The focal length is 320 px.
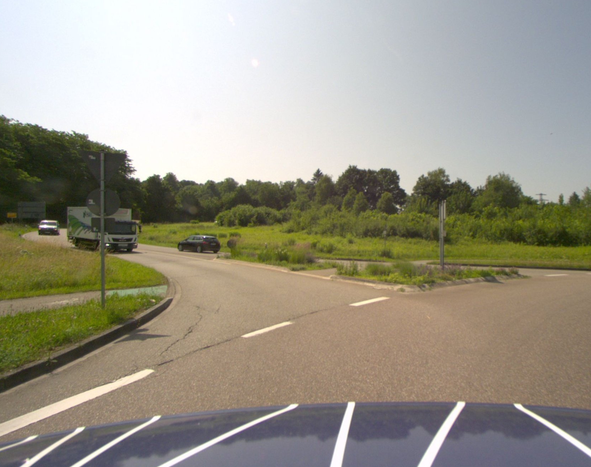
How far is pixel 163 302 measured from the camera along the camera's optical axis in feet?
31.2

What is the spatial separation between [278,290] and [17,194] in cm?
7463

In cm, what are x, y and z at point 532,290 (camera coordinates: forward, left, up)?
(911, -754, -182)

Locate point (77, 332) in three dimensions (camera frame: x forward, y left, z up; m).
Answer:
(6.09, 3.51, -1.66)

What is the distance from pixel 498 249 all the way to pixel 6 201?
79.0 metres

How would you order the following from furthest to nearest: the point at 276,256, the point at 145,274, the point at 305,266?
the point at 276,256, the point at 305,266, the point at 145,274

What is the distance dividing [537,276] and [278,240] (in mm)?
26355

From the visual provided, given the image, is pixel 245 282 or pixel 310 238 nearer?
pixel 245 282

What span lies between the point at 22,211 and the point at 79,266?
6192 cm

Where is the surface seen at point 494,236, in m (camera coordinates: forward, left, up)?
(30.38, -20.70, -0.28)

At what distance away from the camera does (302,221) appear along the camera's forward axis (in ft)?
165

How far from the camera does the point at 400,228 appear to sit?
1344 inches

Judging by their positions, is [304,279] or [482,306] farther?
[304,279]

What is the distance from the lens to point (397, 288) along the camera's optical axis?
31.8ft

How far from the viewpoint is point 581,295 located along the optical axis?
770 cm

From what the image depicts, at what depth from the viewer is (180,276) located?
15395 millimetres

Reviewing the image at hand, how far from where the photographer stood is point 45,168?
7661cm

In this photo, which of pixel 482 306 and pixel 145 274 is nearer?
pixel 482 306

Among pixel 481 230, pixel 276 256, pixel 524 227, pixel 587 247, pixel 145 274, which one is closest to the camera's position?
pixel 145 274

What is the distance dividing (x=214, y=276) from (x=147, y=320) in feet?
25.4

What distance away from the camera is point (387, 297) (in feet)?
29.2

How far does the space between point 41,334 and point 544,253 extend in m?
30.2

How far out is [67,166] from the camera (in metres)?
79.3
